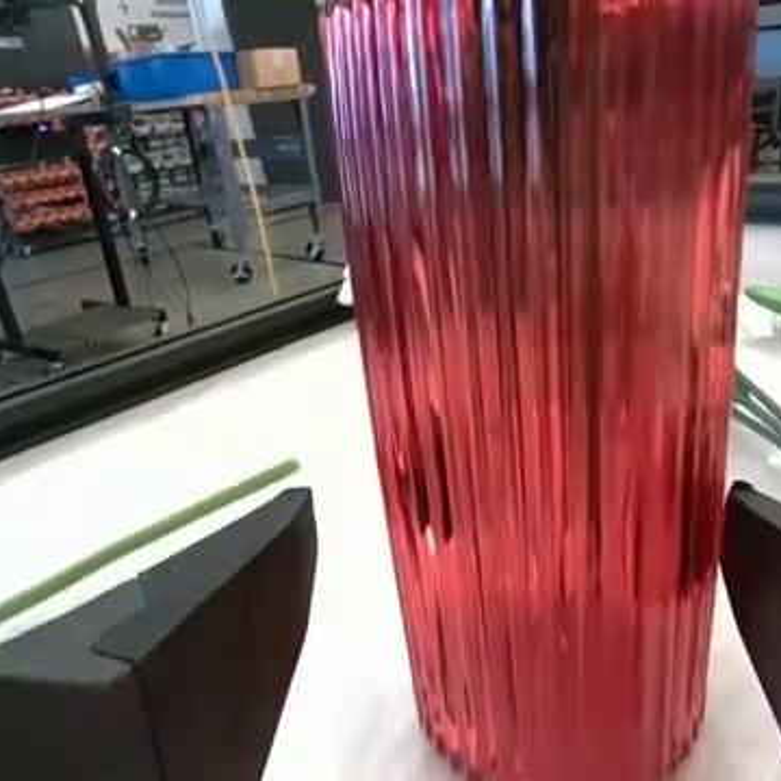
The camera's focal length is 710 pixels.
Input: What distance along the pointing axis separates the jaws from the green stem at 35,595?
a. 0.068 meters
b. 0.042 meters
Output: b. 0.042 meters
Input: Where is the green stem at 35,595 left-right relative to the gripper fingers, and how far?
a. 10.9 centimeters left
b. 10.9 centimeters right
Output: a. 10.9 centimeters left
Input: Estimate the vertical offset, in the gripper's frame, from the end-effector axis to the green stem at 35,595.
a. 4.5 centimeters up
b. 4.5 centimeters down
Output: b. 4.5 centimeters down
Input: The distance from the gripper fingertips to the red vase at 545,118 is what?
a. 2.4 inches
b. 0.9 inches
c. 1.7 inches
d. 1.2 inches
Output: a. 2.4 inches
